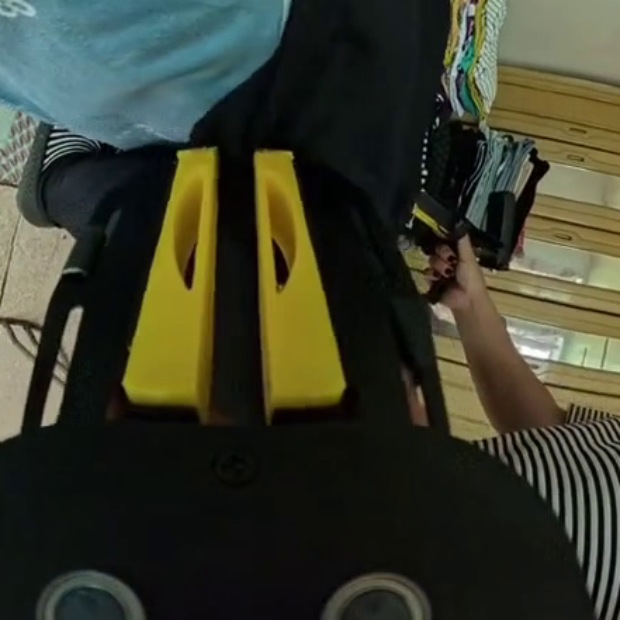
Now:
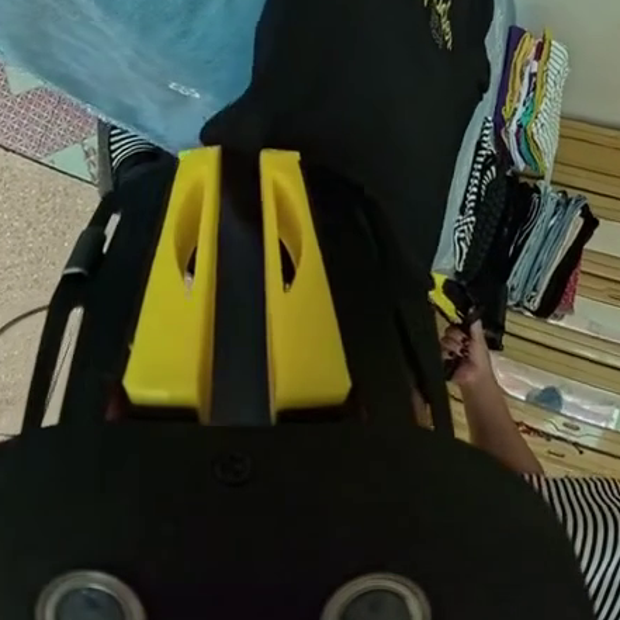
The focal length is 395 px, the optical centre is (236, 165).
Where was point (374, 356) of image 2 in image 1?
on the gripper
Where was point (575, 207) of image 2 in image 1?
[524, 152]
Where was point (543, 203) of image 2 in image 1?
[490, 149]
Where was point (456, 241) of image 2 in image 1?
hidden
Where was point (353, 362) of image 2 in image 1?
on the gripper
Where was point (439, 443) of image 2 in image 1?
on the gripper
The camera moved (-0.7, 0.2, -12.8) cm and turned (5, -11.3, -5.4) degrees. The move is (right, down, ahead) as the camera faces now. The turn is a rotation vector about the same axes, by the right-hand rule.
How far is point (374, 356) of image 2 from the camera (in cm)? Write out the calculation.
Same point in image 1: it moves with the camera, so can't triangulate
Depth: about 6.5 cm
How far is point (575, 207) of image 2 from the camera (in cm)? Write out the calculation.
Same point in image 1: (524, 152)
Lens distortion: too large to triangulate
Depth: about 88.1 cm
